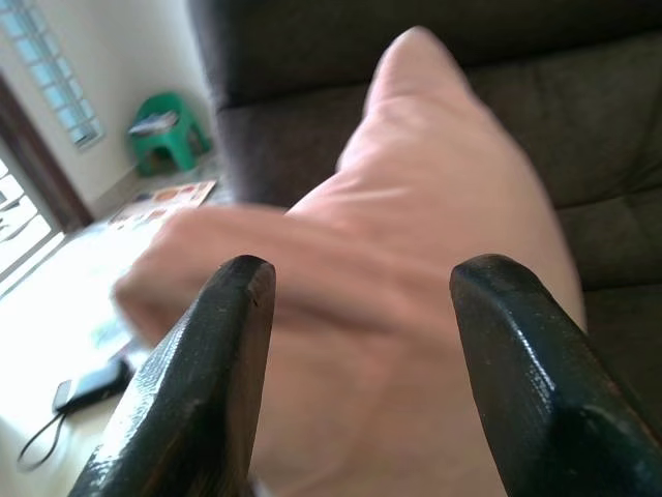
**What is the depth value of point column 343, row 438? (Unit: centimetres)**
18

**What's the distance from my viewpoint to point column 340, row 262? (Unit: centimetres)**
19

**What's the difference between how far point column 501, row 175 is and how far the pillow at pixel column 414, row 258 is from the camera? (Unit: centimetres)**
10

